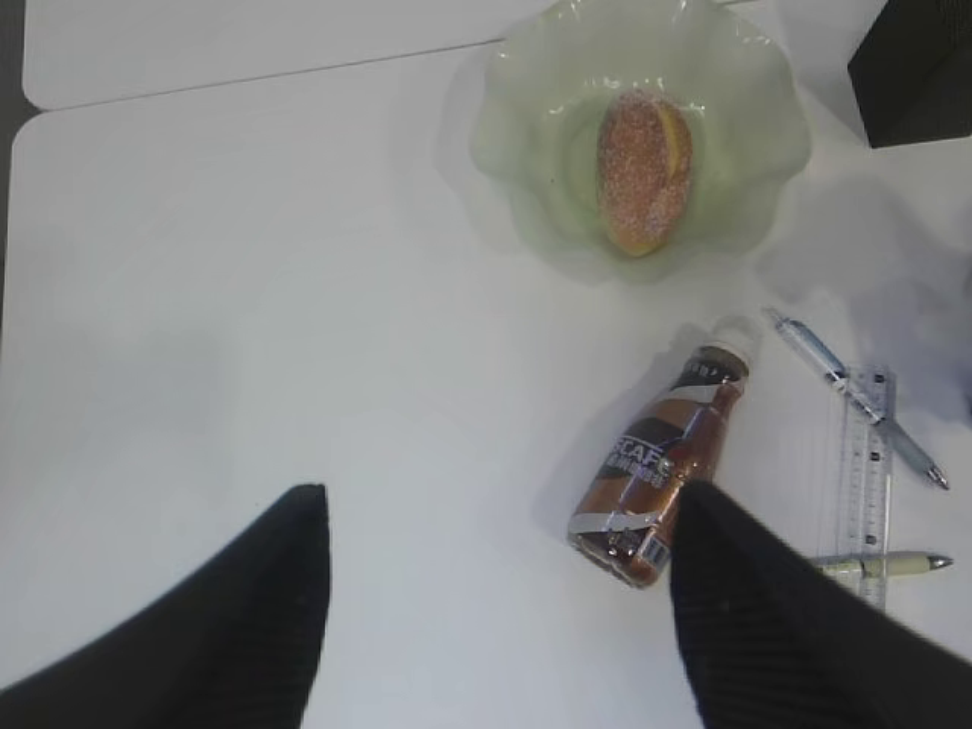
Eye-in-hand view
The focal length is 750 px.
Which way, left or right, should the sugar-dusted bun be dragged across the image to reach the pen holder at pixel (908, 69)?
right
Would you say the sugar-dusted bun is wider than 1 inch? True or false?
true
